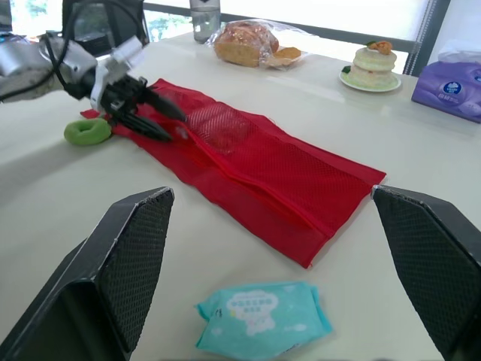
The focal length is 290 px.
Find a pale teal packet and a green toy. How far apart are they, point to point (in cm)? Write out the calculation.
Pale teal packet: at (259, 321), depth ~ 21.6 cm
Green toy: at (87, 131), depth ~ 43.1 cm
Gap in the image plane ~ 30.2 cm
Depth gap = 43.1 - 21.6 = 21.5 cm
Distance = sqrt(gap in the image plane**2 + depth gap**2) = sqrt(30.2**2 + 21.5**2) = 37.1 cm
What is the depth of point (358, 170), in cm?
36.5
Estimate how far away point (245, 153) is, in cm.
39.6
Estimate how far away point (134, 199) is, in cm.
8.0
